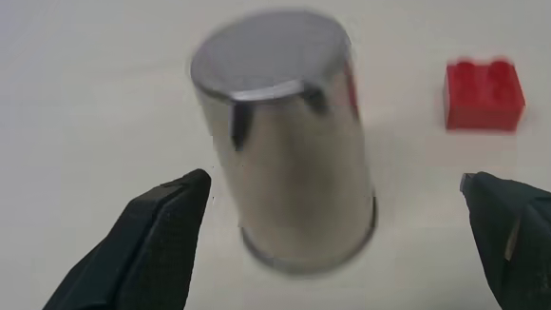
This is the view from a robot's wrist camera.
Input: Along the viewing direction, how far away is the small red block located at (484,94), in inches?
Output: It's 6.9in away.
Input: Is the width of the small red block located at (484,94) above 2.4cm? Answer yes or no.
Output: Yes
